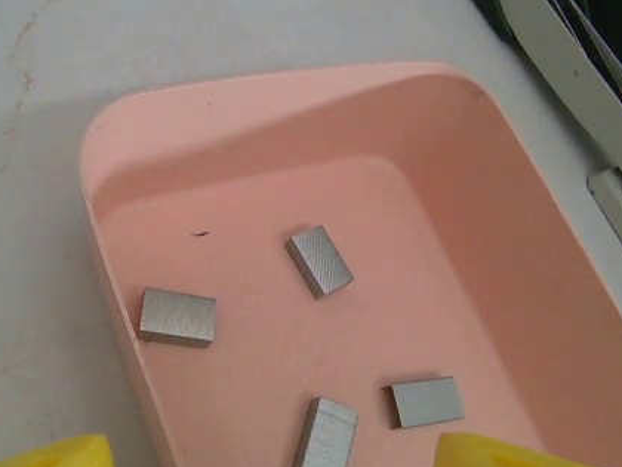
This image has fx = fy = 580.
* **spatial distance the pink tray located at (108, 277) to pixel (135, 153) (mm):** 44
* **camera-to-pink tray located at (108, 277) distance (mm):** 110
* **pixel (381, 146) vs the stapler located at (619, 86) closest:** pixel (381, 146)
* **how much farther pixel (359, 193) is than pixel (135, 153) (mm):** 59
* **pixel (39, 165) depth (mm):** 158
